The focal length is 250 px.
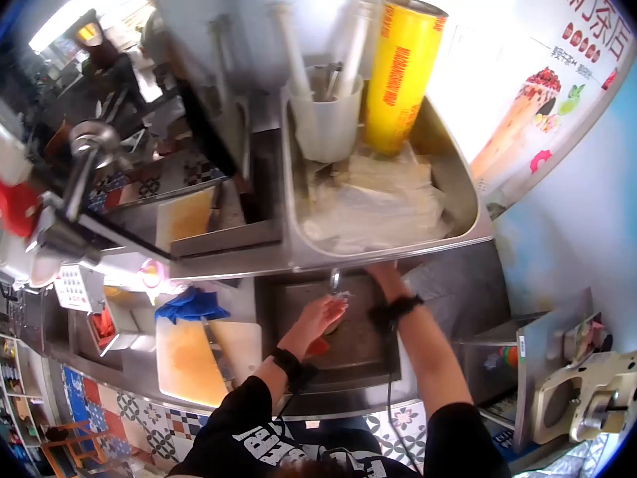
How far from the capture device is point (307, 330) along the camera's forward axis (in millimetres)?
487

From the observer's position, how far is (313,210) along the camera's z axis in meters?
0.374

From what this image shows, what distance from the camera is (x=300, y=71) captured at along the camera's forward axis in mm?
297

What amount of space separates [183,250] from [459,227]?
0.450 meters

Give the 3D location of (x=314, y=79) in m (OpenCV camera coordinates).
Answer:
(-0.005, -0.249, 0.325)

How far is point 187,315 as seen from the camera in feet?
2.207

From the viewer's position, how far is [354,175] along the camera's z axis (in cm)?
39.5

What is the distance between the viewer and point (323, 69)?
1.025ft

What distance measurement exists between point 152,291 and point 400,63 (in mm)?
809

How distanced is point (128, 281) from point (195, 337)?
28.5cm

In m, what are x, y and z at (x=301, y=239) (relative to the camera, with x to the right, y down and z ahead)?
(-0.018, 0.001, 0.263)

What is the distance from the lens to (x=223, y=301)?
0.702 metres

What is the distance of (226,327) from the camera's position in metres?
0.657

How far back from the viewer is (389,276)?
458 mm

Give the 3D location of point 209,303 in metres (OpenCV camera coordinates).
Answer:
(-0.343, 0.207, 0.698)
